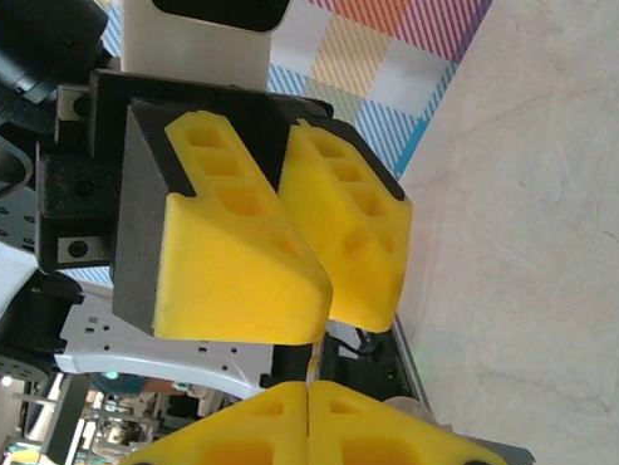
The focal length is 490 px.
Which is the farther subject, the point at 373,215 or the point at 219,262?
the point at 373,215

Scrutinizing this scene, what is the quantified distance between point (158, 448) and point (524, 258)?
392 millimetres

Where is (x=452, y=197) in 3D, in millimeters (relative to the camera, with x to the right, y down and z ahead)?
(156, -38, 540)

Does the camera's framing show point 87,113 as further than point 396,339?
No

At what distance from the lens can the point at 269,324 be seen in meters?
0.103

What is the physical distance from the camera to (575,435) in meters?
0.316

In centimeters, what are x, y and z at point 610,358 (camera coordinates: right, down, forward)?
(18.6, 7.8, 30.7)

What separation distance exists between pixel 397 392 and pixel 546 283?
0.208m

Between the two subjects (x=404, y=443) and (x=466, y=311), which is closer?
(x=404, y=443)

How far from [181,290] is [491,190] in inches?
16.77

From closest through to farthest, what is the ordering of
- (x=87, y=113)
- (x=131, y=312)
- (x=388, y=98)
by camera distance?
(x=131, y=312) → (x=87, y=113) → (x=388, y=98)

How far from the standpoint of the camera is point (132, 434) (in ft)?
10.975

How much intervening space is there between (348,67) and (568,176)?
0.362 metres

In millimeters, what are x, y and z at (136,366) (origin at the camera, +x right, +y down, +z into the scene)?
(-159, 122, 449)

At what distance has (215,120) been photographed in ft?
0.429

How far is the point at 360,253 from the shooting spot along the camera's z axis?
0.120 metres

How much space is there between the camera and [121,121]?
0.138m

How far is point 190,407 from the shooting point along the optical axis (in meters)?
3.486

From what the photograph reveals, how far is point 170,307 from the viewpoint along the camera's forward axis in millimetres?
104

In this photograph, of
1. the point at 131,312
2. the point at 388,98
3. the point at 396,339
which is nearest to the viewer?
the point at 131,312

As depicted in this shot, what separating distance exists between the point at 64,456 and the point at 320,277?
104.0 centimetres

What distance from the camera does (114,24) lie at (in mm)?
613

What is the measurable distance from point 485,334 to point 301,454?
1.295 feet
